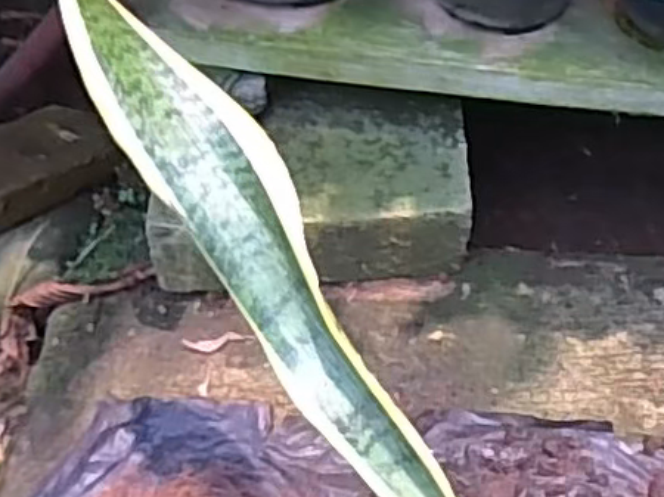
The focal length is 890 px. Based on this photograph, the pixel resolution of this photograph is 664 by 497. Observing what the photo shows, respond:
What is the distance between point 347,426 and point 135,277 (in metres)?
0.44

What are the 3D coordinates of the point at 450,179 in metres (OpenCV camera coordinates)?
(0.103, -0.060, 0.761)

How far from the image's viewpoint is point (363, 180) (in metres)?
0.77

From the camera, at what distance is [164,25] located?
0.78 meters

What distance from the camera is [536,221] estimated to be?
926 mm

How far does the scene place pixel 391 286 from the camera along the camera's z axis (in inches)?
30.79

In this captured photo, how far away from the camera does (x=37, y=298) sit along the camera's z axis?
0.83 meters

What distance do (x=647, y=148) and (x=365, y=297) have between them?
44.0 centimetres

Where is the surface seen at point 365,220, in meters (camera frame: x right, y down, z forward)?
(0.029, -0.023, 0.736)

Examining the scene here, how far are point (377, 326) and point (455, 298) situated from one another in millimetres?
72

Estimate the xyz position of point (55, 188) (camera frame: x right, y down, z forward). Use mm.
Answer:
(-241, -56, 862)

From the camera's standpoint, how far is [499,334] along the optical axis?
0.74 meters

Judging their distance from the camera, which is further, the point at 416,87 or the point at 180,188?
the point at 416,87

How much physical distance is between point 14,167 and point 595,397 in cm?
54.4

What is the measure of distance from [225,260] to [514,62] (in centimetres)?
39.1

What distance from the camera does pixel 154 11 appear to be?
0.79 m

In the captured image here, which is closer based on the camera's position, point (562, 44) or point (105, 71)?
point (105, 71)

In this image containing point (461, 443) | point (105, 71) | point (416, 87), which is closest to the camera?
point (105, 71)

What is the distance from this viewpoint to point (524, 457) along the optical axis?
0.66 metres

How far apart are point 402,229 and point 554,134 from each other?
361mm

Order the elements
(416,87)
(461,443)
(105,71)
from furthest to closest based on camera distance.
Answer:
1. (416,87)
2. (461,443)
3. (105,71)

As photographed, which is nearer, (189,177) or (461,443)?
(189,177)

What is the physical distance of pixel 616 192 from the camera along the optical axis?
3.141 feet
